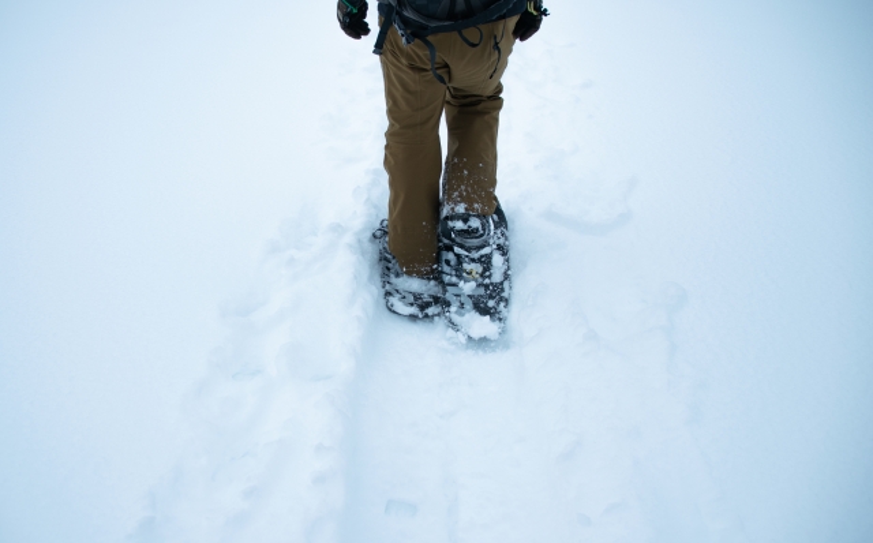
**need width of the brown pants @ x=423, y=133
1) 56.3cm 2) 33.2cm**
2

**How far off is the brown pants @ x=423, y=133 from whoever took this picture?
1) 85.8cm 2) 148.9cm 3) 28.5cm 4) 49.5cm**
2

